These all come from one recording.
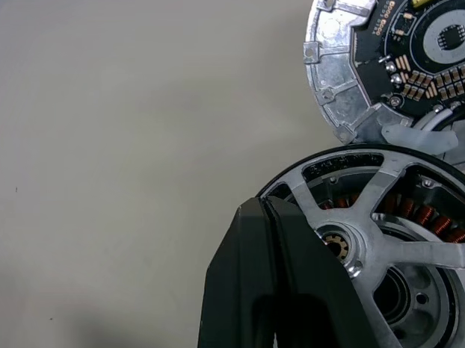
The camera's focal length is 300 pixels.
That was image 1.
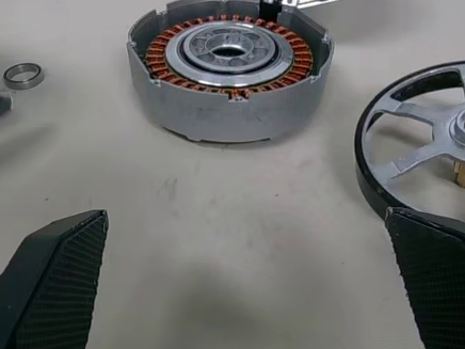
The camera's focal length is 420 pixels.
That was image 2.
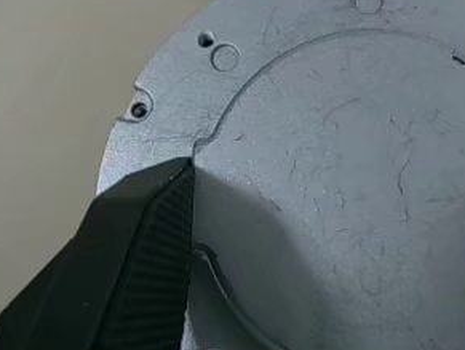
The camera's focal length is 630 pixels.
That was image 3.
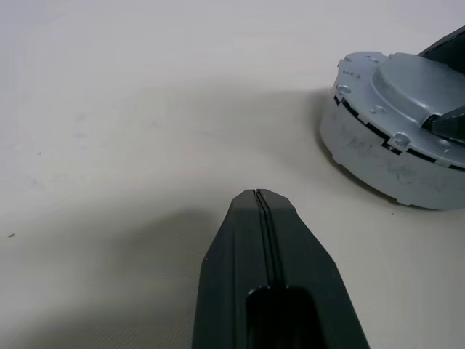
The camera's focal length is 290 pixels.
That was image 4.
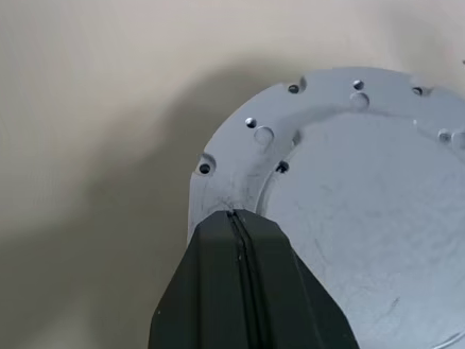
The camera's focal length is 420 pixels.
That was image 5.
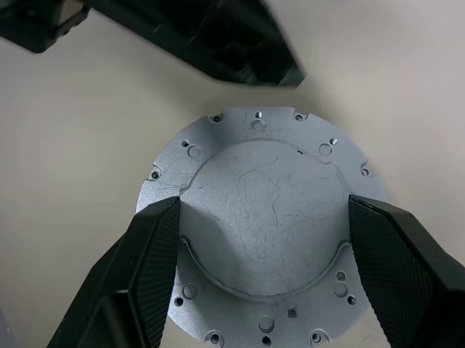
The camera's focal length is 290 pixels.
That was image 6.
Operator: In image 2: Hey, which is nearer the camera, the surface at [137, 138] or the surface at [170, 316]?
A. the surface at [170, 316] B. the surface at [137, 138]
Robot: A
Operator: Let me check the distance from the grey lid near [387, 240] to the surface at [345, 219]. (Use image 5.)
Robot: 1.1 centimetres
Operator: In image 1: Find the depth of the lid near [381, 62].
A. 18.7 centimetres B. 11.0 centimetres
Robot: B
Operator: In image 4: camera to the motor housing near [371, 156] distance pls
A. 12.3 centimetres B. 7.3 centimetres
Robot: A
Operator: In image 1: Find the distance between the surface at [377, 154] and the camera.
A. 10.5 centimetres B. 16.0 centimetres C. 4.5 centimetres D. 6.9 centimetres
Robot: A
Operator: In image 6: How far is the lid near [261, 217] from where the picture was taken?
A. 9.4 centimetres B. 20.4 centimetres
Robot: A
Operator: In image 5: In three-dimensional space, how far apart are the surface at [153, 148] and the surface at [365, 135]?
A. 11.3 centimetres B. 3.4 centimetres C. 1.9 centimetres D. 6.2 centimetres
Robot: D
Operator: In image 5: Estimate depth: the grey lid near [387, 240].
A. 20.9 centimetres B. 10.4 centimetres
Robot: B
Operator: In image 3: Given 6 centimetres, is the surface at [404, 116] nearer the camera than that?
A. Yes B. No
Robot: B
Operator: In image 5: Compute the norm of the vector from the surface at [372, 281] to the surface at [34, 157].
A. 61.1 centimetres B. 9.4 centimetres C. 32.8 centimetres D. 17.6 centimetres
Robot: B
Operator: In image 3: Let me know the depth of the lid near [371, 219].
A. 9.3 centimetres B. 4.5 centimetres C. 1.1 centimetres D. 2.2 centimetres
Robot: A
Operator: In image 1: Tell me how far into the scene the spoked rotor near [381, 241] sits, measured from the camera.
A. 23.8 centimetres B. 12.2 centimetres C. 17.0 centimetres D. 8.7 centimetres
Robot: D
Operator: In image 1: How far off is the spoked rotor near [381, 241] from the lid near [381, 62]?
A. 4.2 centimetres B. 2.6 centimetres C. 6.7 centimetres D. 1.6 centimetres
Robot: C
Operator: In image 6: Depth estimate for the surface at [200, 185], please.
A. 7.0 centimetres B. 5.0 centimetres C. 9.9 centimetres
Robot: C
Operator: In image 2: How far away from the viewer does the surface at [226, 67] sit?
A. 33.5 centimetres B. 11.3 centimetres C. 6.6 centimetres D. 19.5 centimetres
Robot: D
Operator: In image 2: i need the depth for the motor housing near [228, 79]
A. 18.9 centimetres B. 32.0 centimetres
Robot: A
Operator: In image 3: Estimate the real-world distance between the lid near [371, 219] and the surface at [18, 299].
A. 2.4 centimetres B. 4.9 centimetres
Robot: B
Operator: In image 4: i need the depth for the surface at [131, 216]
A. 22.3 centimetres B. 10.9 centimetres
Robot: B
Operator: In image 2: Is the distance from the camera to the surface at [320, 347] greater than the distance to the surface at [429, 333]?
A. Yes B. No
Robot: A
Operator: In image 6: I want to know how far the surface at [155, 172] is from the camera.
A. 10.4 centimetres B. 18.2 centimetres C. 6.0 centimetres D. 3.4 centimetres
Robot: A
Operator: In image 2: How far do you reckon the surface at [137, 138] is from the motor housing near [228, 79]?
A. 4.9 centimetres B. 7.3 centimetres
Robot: A
